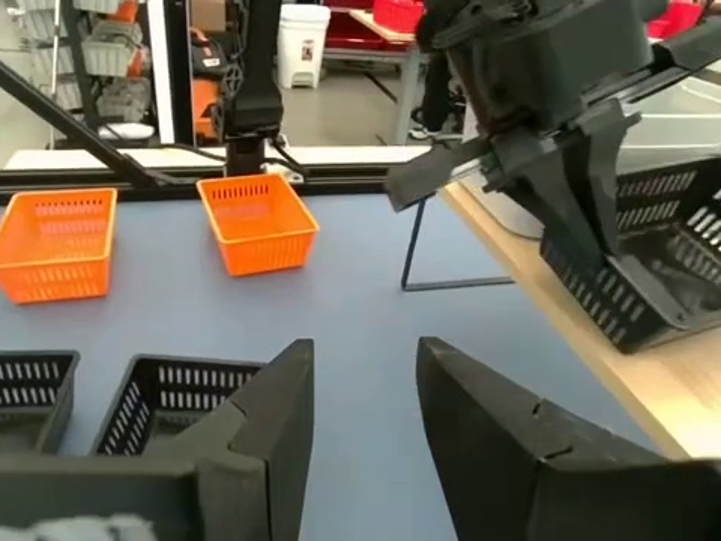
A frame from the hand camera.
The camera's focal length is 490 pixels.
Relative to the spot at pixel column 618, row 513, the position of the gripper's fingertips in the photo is higher.
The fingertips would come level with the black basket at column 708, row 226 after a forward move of 250 mm.
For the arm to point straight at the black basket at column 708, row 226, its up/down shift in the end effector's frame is 37 mm down.
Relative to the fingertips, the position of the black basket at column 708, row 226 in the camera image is higher.
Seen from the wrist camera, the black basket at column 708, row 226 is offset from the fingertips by 279 mm to the right.
